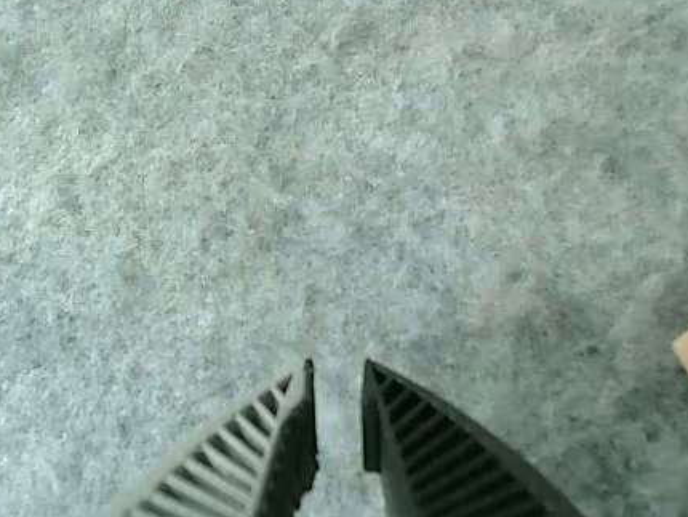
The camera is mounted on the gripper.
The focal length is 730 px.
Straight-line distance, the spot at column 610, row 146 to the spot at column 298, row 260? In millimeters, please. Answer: About 75 millimetres.
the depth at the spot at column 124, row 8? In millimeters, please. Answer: About 200 millimetres.
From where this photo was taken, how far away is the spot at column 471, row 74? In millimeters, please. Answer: About 168 millimetres.
